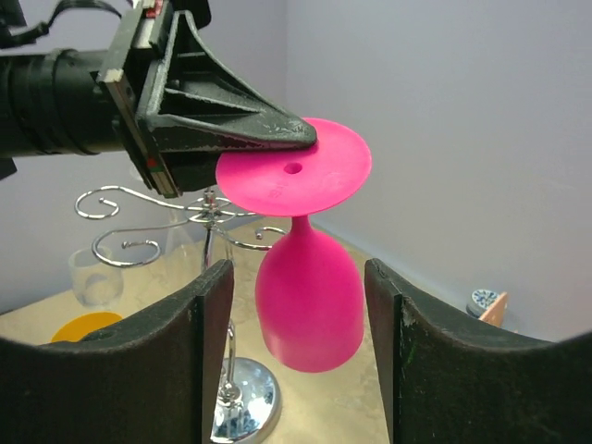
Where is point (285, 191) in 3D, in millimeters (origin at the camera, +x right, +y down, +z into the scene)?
(-8, -16, 165)

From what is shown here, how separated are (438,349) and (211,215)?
319 mm

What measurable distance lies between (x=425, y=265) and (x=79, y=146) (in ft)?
2.384

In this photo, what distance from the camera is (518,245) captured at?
0.635 metres

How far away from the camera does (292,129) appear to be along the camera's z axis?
186 mm

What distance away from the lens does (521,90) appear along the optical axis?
55.9cm

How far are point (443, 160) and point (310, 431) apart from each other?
0.523 metres

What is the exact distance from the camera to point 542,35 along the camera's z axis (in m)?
0.519

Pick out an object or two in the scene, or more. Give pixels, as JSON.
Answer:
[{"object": "pink plastic wine glass", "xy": [310, 296]}]

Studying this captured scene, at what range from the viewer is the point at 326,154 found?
18.1cm

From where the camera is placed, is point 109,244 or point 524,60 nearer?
point 524,60

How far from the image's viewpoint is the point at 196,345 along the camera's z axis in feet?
0.314

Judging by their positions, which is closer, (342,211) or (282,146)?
(282,146)

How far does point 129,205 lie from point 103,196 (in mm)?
57

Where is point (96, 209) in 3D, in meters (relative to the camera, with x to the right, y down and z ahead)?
(-0.426, -0.036, 0.747)

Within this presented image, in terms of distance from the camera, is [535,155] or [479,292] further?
[479,292]

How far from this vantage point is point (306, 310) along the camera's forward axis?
0.728 ft

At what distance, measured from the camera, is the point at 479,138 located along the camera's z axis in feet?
2.067
